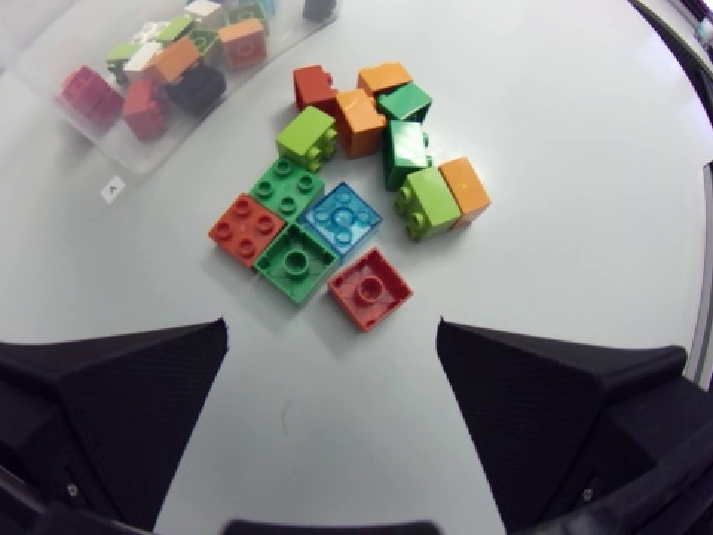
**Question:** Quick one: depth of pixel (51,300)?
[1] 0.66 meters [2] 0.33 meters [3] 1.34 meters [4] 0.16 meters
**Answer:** [4]

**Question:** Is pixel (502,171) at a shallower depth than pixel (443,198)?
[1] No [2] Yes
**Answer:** [1]

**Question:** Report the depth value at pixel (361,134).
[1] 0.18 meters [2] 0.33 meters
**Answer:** [1]

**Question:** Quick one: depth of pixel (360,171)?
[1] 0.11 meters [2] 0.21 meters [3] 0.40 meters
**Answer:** [2]

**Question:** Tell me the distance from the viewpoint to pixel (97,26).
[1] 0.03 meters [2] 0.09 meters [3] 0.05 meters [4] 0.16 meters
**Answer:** [4]

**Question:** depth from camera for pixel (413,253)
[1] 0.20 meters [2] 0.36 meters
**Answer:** [1]

